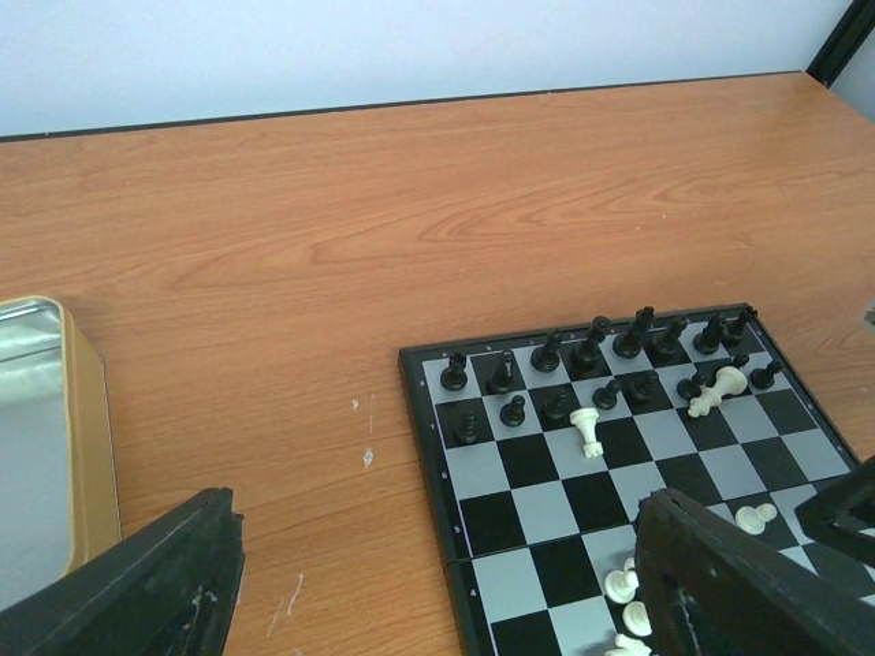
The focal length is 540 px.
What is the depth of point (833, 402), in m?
0.39
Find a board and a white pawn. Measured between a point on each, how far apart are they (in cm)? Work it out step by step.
Board: at (533, 515), depth ≈ 30.4 cm
White pawn: at (584, 417), depth ≈ 33.1 cm
Gap in the image plane ≈ 6.3 cm
Depth gap = 33.1 − 30.4 = 2.7 cm
Straight-line distance = √(gap in the image plane² + depth gap²) = √(6.3² + 2.7²) = 6.9 cm
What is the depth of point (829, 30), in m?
0.71
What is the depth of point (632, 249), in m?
0.47
